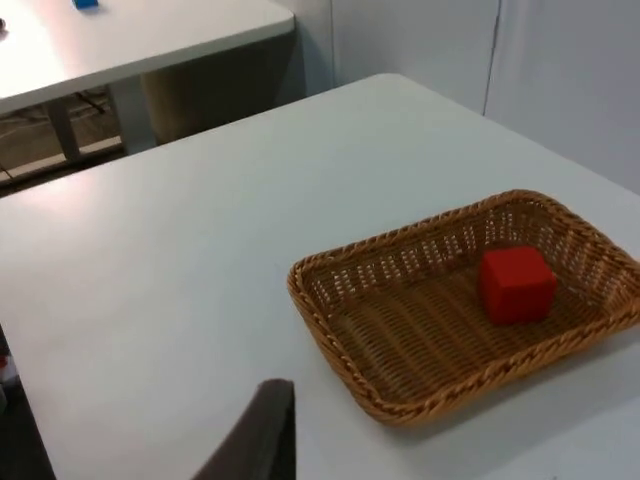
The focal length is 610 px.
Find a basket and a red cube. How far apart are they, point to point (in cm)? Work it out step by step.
Basket: at (387, 302), depth: about 58.4 cm
Red cube: at (516, 282), depth: about 52.4 cm
Difference across the image: about 10.6 cm
Depth difference = 58.4 - 52.4 = 6.0 cm
Distance = sqrt(difference across the image^2 + depth difference^2) = sqrt(10.6^2 + 6.0^2) = 12.2 cm
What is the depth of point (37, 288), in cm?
63.6
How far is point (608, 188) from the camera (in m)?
0.744
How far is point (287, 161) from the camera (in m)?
0.813
